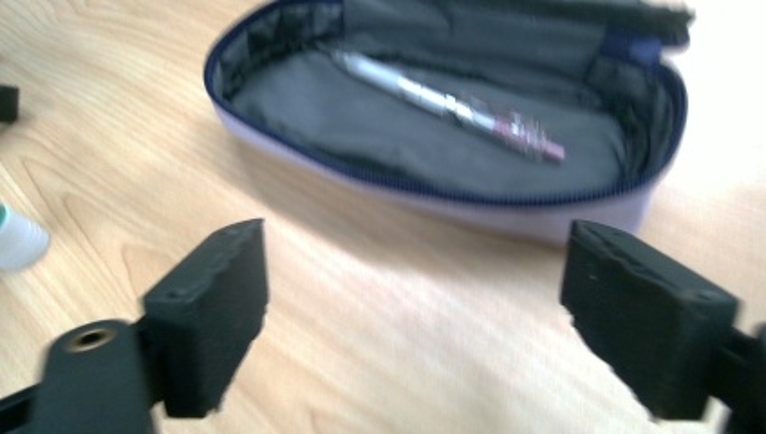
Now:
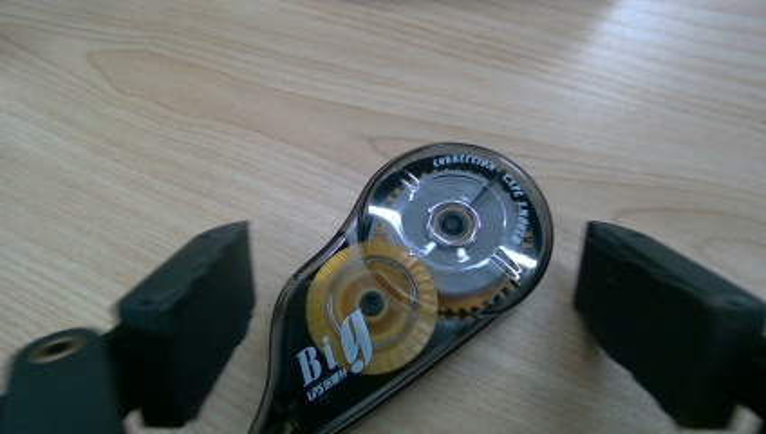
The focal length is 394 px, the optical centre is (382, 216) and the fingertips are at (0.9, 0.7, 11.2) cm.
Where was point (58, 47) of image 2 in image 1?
[104, 233]
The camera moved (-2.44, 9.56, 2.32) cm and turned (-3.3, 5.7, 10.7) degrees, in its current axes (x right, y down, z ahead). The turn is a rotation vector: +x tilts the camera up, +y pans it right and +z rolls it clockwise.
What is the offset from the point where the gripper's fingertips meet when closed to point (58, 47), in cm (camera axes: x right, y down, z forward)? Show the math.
In image 1: (104, 233)
Lens distortion: small
With the camera's turn undone = (104, 233) rotated by (3.3, -5.7, -10.7) degrees = (49, 270)
Parallax in y = 270 - 47 = 223 px
Pixels from centre = 270 - 216 = 54 px
Depth = (focal length * move down - pixels from centre * move ahead) / parallax = (394 * 9.56 - 54 * 2.32) / 223 = (3766.64 - 125.28) / 223 = 3641.36 / 223 = 16.3 cm
Right of the camera = (x - centre x) * depth / focal length = (58 - 382) * 16.3 / 394 = -13.4 cm
Down from the camera = (y - centre y) * depth / focal length = (47 - 216) * 16.3 / 394 = -7.0 cm
From the fingertips = (right, down, depth) - fingertips = (-13.4, -7.0, 16.3) - (0.9, 0.7, 11.2) = (-14.3, -7.7, 5.1) cm
Is that point where the fingertips would close? no
